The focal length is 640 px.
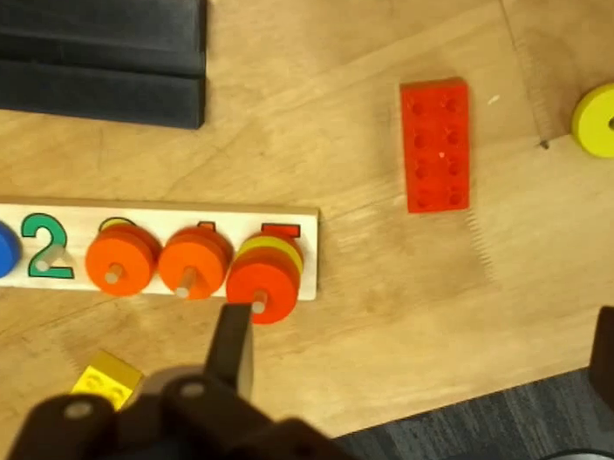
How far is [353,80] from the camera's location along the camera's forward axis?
0.320m

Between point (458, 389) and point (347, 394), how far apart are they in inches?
2.71

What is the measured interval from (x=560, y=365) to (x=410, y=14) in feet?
0.737

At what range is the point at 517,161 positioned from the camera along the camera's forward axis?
0.331 meters

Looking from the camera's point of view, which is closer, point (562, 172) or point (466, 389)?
point (562, 172)

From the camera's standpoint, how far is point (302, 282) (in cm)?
35.8

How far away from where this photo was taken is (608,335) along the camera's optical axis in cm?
15.3

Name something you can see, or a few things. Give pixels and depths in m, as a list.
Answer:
- red brick (436, 146): 0.313 m
- wooden rack (307, 260): 0.352 m

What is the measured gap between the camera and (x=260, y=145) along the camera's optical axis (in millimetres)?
337

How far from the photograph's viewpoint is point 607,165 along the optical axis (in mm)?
329

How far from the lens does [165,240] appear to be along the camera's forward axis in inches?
13.81

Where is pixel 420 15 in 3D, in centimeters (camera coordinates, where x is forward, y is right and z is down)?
(30.5, 5.4, -10.1)

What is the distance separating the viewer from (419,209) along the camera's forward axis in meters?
0.326

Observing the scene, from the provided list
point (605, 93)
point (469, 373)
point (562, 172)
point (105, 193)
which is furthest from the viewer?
point (469, 373)

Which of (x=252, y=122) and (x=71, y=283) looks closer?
(x=252, y=122)

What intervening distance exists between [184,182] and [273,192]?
0.160 feet

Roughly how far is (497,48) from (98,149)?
21.1 centimetres

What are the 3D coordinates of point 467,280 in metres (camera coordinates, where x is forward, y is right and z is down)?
(0.362, 0.091, 0.029)
